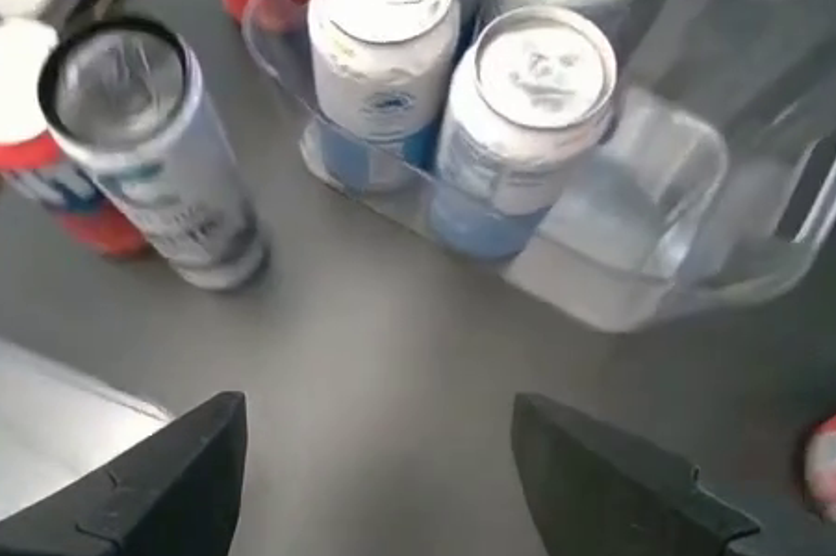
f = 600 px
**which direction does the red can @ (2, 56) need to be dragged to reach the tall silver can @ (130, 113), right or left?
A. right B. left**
A.

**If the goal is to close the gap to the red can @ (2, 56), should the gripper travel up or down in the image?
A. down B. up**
B.

